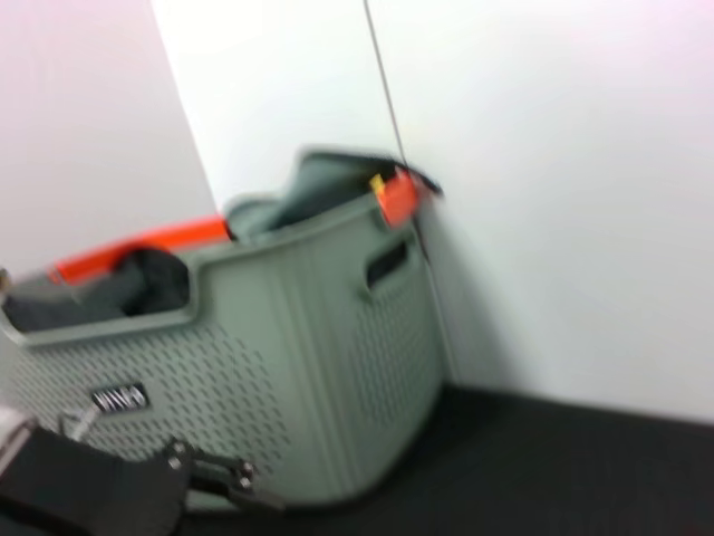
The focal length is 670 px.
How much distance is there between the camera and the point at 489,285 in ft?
1.866

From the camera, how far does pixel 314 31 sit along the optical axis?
64.5cm

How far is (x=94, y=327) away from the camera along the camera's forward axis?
1.592ft

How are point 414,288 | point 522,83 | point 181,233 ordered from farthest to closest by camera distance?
point 181,233 → point 414,288 → point 522,83

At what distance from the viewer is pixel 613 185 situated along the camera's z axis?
464 mm

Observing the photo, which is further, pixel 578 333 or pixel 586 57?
pixel 578 333

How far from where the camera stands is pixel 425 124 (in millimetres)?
562

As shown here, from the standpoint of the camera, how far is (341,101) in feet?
2.108

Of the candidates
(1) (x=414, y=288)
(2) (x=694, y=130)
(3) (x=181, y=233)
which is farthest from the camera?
(3) (x=181, y=233)

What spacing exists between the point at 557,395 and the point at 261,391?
25.1 centimetres

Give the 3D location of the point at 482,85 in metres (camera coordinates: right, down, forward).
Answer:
(0.088, -0.139, 0.510)

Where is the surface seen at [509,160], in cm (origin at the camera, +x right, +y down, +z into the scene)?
(11.0, -8.3, 51.4)

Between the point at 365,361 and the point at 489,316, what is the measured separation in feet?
0.492

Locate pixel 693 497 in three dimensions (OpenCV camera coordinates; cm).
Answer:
(19.1, 13.2, 39.6)

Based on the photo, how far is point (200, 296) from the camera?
0.437 metres

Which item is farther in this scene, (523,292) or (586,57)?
(523,292)

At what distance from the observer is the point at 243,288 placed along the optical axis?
0.429m

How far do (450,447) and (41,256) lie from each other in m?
0.530

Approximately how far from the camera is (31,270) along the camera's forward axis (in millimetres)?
774

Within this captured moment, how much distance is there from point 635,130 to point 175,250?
0.500 metres

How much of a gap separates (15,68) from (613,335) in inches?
27.08

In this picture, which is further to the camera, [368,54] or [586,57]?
[368,54]

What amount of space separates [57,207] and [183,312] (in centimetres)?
43.1
